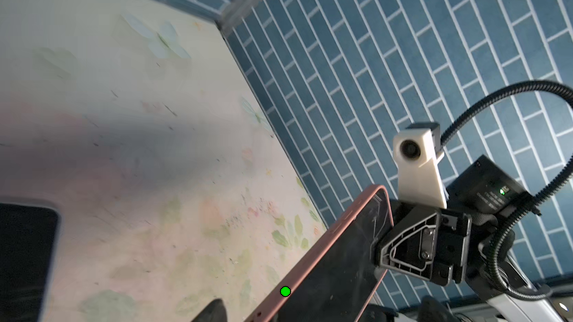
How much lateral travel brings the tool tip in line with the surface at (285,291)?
1.6cm to the left
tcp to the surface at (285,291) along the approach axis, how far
1.6cm
